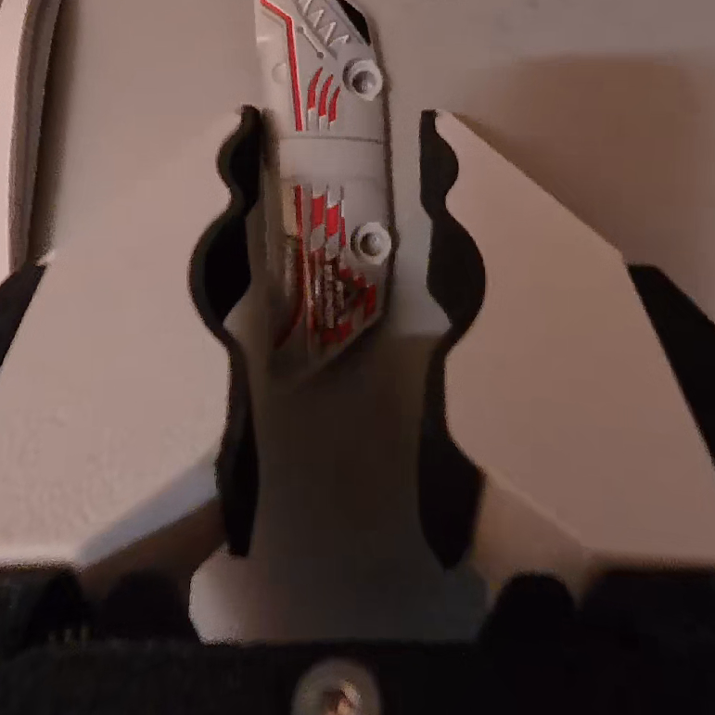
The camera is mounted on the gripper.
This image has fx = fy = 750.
how far away is the red-striped grey panel near (325, 154) from the camera in this shot
Tell me briefly. Answer: It's about 13.8 cm away.
What's the distance from my viewpoint to the spot at (389, 9)? Tell me briefly. Answer: Roughly 14.5 cm.
What's the camera depth reading for the spot at (536, 238)? Tell me briefly. Answer: 9.9 cm or so.
Quick one: depth of the spot at (132, 388)? Tell me briefly. Answer: The spot at (132, 388) sits about 8.0 cm away.
